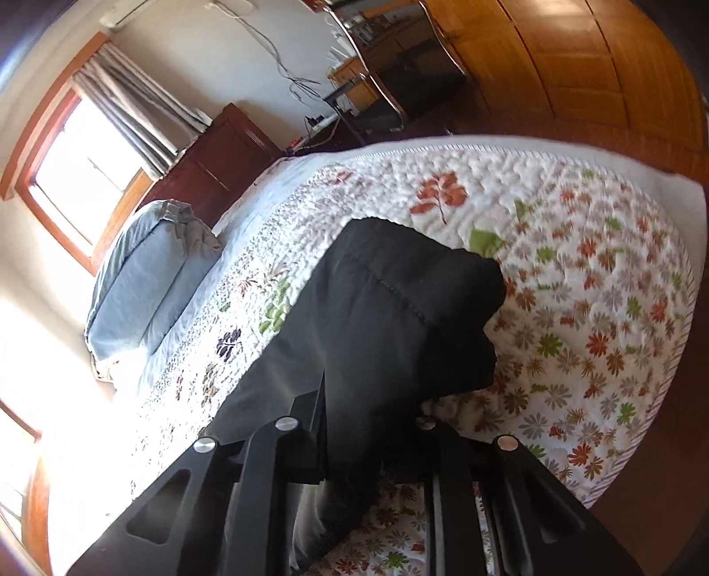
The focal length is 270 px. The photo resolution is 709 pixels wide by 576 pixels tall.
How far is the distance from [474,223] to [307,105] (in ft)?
6.650

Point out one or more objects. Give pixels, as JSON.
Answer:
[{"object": "pants", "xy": [399, 319]}]

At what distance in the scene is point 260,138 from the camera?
1.530 metres

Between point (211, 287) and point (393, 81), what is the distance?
1.202 meters

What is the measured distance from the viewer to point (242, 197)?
1.495m

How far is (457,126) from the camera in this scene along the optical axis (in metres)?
1.223

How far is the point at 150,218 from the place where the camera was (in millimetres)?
802

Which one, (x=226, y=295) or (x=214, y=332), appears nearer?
(x=214, y=332)

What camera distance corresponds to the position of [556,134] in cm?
75.8

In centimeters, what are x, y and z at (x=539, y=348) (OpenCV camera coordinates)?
(12.4, 3.2, 14.9)

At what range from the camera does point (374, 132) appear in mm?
1141

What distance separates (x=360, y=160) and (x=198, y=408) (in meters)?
0.518

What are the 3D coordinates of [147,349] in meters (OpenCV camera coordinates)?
(-0.899, 0.207, 0.919)

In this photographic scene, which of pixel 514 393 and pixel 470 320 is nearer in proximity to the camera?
pixel 470 320

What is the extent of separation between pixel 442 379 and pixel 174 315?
42.85 inches

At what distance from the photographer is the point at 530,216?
0.651 ft

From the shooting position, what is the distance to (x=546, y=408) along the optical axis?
12.8 cm

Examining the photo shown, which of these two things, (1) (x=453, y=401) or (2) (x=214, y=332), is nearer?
(1) (x=453, y=401)
